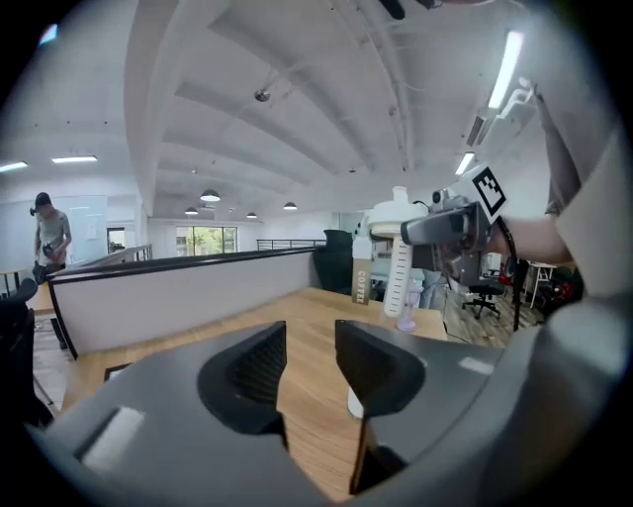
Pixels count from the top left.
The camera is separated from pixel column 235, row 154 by 3.78 metres.
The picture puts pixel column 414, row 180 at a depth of 4.33 metres.
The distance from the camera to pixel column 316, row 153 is 4.37 metres.
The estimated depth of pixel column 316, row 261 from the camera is 1.09 metres.
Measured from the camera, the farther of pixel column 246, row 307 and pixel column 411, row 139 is pixel column 411, row 139.
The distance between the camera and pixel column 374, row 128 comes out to 2.83 metres.
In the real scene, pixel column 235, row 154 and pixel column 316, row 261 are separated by 4.68 metres, point to point.
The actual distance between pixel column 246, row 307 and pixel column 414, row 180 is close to 5.97 metres.
